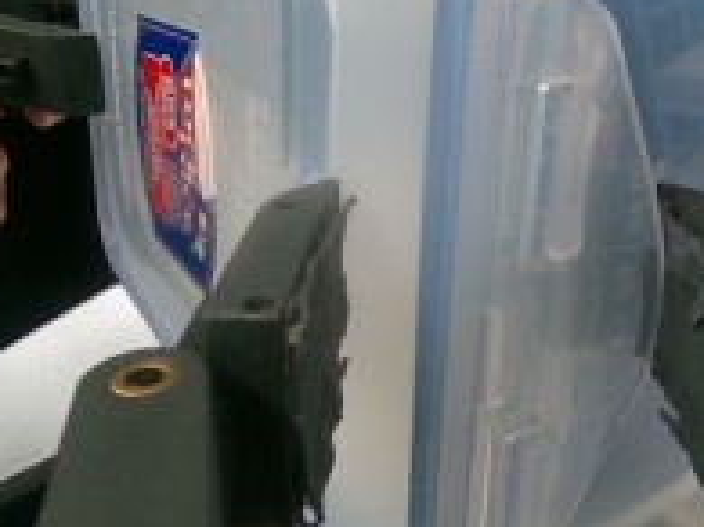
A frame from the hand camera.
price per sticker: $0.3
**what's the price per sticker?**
it's $0.3 per sticker.

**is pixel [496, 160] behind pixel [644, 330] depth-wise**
no

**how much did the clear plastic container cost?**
i can't tell what it cost from the photo.

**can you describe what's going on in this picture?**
a see-through plastic container with a clear flap and a blue, red and white sticker fills most of the view. dark gripper parts with worn-looking padding sit in front of it and at the edges. there's a white surface at the lower left and something bluish in the background on the right.

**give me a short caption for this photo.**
a clear plastic container seen up close with dark gripper parts around it.

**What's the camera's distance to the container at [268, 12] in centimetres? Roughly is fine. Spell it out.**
thirteen centimetres

